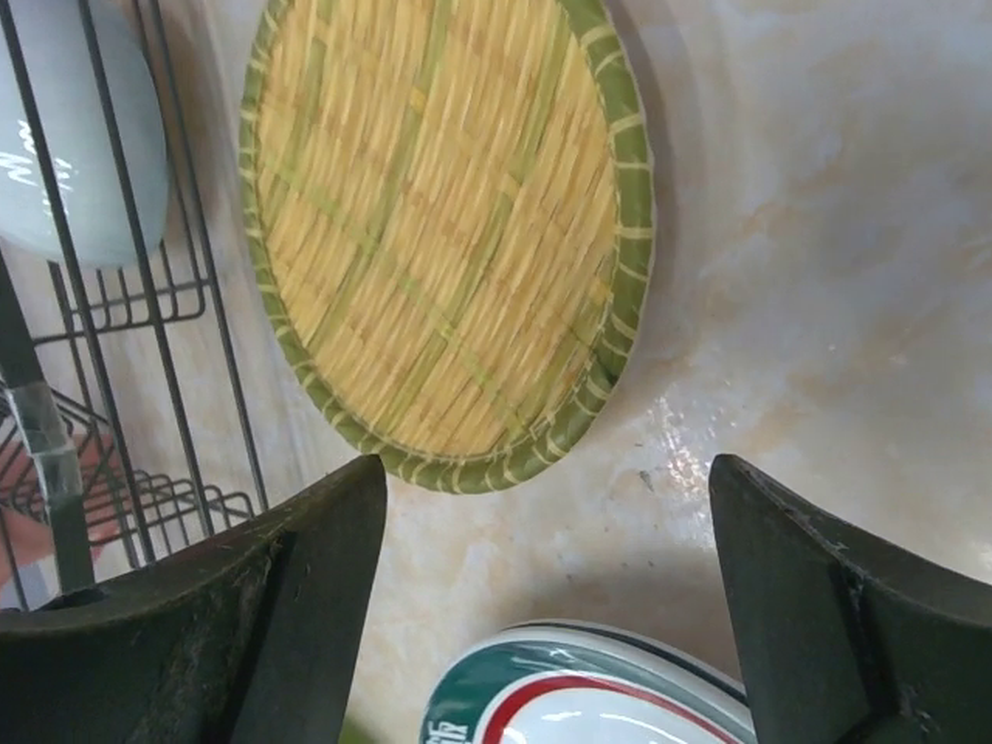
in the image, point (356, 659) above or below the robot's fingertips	Below.
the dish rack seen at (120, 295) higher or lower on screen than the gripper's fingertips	Higher.
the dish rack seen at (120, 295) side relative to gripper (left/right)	Left.
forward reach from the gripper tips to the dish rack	8.7 inches.
